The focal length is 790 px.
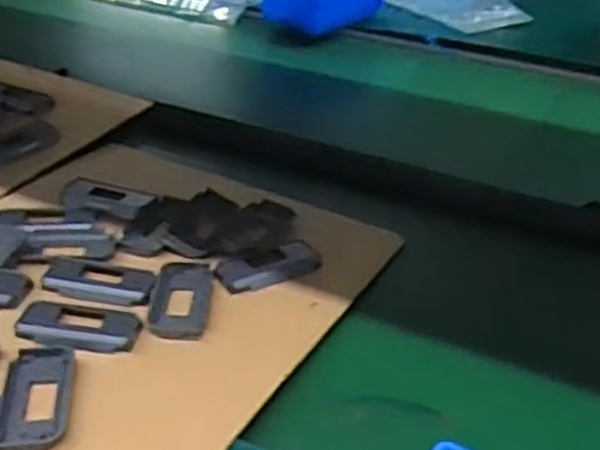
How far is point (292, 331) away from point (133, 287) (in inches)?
4.32

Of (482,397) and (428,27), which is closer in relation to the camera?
(482,397)

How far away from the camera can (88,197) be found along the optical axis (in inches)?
24.30

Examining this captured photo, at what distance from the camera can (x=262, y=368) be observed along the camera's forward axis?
474 mm

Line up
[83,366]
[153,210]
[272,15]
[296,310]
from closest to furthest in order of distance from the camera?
[83,366], [296,310], [153,210], [272,15]

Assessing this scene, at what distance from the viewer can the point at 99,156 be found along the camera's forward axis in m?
0.68

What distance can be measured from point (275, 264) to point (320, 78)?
47.4 cm

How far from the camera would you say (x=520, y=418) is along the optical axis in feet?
1.54

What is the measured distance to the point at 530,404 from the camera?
1.575ft

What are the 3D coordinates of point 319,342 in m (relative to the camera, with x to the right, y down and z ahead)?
(0.012, 0.074, 0.500)

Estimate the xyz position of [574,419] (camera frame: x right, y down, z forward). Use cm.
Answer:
(16.3, 11.6, 47.3)

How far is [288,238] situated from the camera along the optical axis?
1.962ft

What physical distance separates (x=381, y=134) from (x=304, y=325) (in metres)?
0.51

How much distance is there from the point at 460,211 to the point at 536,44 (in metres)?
0.46

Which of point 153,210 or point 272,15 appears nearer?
point 153,210

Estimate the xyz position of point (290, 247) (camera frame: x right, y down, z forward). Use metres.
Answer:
(-0.007, 0.016, 0.570)

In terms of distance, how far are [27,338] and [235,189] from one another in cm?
21.8

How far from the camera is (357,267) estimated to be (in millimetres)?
564

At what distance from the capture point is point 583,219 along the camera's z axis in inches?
24.97

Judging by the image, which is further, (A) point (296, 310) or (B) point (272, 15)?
(B) point (272, 15)

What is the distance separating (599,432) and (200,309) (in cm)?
25.4

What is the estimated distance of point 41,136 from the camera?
0.69 m

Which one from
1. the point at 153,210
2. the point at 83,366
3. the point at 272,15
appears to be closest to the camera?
the point at 83,366
